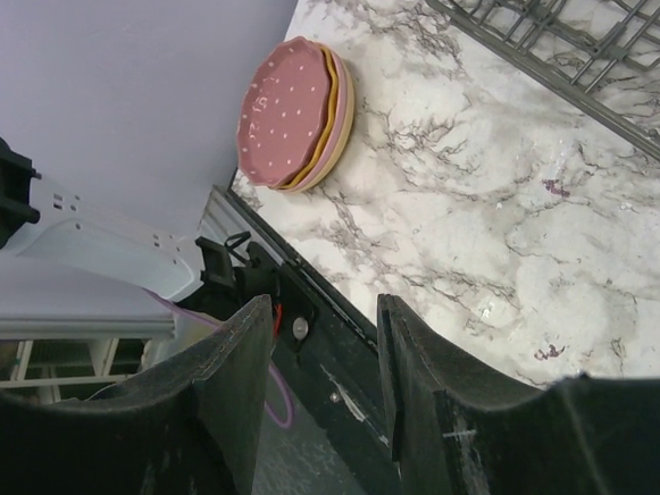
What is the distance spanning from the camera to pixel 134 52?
2.177 feet

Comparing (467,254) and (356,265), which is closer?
(467,254)

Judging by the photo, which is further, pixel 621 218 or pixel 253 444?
pixel 621 218

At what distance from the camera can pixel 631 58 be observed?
0.326m

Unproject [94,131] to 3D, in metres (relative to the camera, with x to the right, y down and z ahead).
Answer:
(-0.360, -0.178, 0.687)

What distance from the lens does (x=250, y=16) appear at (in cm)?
72.2

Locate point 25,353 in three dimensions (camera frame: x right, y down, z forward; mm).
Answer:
(-1400, 488, 2071)

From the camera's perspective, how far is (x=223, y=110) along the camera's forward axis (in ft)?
2.538

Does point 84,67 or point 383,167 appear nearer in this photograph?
point 383,167

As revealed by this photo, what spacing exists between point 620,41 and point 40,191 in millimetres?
487

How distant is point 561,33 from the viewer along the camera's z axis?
36.8 centimetres

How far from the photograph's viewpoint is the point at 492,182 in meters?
0.404

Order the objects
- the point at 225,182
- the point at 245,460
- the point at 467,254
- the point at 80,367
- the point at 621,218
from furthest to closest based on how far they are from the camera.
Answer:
the point at 80,367
the point at 225,182
the point at 467,254
the point at 621,218
the point at 245,460

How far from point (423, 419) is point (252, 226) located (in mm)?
658

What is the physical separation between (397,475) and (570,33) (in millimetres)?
437

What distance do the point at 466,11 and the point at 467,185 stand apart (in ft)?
0.599

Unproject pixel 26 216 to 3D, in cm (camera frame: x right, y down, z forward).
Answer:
(-24.5, -2.5, 36.4)

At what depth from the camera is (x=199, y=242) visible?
542 millimetres

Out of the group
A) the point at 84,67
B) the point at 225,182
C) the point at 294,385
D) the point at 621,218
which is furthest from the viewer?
the point at 225,182

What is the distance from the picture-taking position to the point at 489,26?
42.3 cm

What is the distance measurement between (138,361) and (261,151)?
2126mm

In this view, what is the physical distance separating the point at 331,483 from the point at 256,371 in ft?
1.491

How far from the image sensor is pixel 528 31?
0.388m
